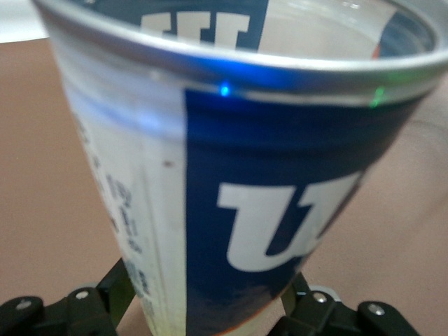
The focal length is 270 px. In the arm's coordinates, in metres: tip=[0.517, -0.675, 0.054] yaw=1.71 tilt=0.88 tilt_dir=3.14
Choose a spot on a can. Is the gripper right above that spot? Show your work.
Can: at (244, 174)
Going straight down, the gripper lands at: (200, 304)
Offset right in the image ≈ -0.006 m (measured parallel to the ground, though from here the point appears right of the landing spot)
Offset up in the image ≈ -0.037 m (measured parallel to the ground, though from here the point appears above the landing spot)
Image right, in the arm's axes = (cos(yaw), sin(yaw)) = (cos(1.71), sin(1.71)) = (-0.139, 0.990)
Image up, in the arm's axes = (-sin(yaw), cos(yaw)) = (-0.990, -0.139)
Move = offset right × image right + offset up × image up = -0.006 × (-0.139, 0.990) + (-0.037) × (-0.990, -0.139) = (0.037, -0.001) m
Target = tip + move = (0.517, -0.675) + (0.037, -0.001) = (0.554, -0.676) m
Distance to move = √(0.037² + (-0.001)²) = 0.037 m
Lined up (within 0.02 m)? 0.037 ≥ 0.02, so no
